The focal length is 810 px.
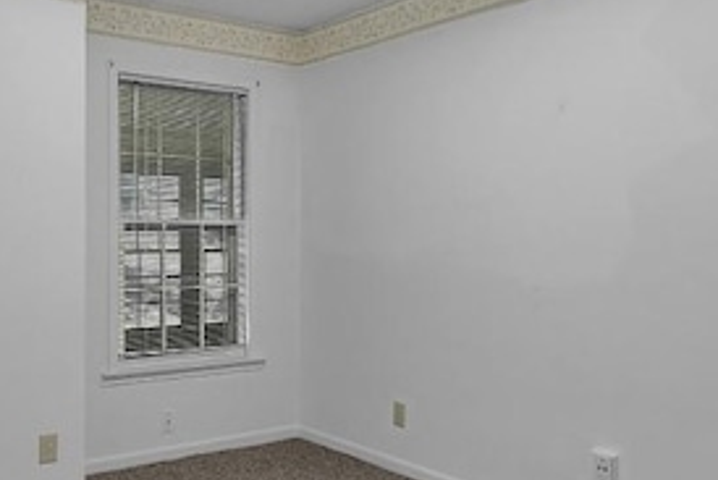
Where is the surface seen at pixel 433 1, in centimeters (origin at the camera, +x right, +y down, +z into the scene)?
(34, -114, 392)

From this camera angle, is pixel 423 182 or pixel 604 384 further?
pixel 423 182

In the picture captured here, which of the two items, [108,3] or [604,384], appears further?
[108,3]

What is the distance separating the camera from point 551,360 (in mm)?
3423

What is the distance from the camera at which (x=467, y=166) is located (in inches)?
149

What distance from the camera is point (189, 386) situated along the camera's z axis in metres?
4.29

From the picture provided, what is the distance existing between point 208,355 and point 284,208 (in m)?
0.96

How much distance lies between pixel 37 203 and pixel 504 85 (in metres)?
2.07

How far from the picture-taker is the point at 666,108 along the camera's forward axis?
305cm

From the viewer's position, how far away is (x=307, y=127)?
15.4ft

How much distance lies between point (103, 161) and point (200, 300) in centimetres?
96

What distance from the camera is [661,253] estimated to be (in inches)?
121

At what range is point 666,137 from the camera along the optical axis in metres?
3.05

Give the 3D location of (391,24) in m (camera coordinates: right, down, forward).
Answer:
(0.15, -1.09, 4.15)

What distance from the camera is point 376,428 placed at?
4.26 metres

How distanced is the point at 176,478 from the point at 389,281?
1.45 m

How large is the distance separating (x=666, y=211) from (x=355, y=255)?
1758 millimetres

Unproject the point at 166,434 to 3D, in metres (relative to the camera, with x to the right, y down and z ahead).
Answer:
(-1.04, 1.03, 4.19)

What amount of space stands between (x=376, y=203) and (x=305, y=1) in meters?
1.10

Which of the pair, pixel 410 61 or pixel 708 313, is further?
pixel 410 61

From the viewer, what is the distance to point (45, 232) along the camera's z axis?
128 inches
